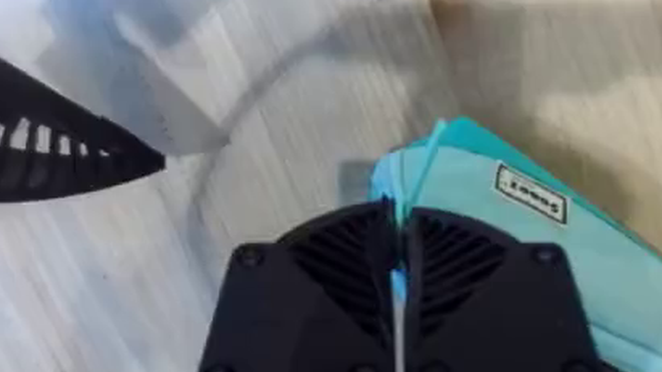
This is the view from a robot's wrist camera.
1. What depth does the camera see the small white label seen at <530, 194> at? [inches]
8.6 inches
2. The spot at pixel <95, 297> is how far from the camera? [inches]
12.9 inches
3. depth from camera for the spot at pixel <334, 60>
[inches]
10.7 inches
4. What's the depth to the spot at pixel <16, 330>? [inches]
13.4 inches
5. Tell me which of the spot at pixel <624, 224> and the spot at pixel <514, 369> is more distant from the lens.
the spot at pixel <624, 224>
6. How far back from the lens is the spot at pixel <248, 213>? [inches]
11.8 inches
